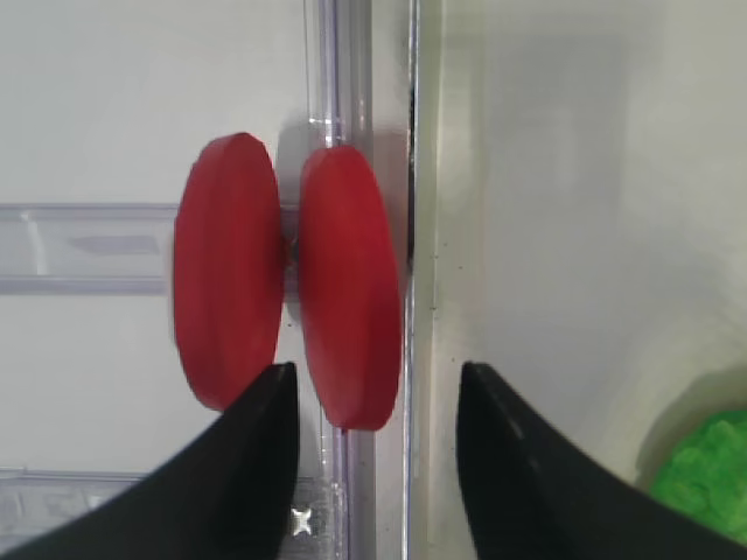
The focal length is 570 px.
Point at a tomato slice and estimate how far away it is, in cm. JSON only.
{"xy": [348, 291], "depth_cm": 14.1}
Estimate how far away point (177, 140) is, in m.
0.206
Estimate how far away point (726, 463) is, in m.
0.199
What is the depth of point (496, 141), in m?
0.200
